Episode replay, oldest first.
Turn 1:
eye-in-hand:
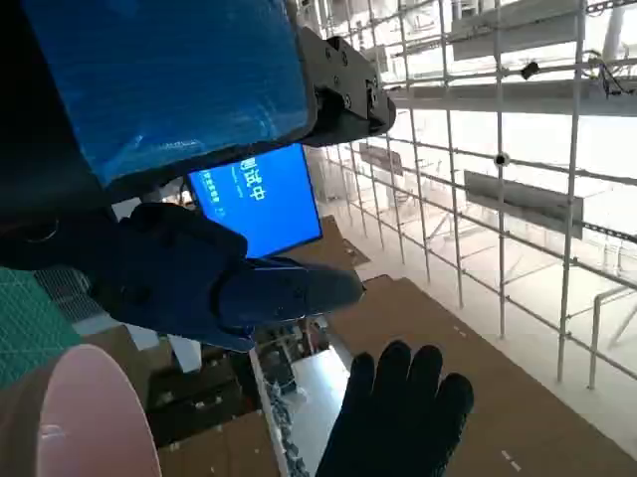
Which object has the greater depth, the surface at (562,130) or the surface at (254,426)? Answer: The surface at (562,130).
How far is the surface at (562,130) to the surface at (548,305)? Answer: 1.47 m.
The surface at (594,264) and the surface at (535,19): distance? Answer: 1.90 m.
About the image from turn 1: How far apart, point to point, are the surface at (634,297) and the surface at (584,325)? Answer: 0.39 m.
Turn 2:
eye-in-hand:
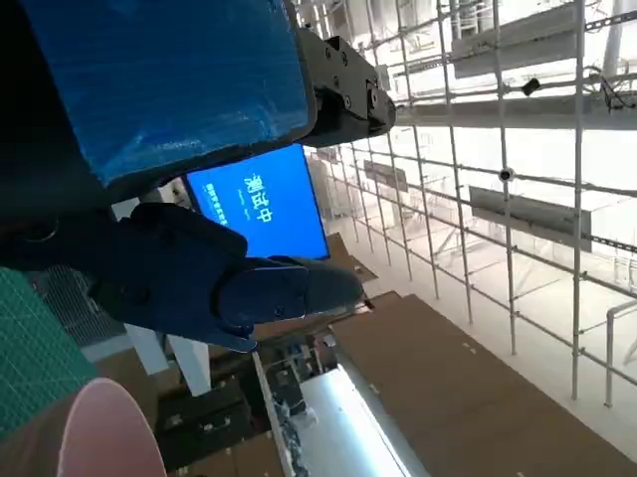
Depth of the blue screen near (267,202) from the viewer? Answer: 1.14 m.
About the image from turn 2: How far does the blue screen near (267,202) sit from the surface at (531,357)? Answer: 3.23 m.
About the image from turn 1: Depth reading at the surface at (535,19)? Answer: 2.67 m.
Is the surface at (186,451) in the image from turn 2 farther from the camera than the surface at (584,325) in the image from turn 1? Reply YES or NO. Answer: NO.
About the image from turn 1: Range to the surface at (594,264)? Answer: 3.06 m.
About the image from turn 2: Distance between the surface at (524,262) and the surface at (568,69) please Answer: 1.75 m.
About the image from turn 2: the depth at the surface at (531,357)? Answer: 3.38 m.
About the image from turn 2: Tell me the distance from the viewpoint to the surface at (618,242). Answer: 2.78 m.
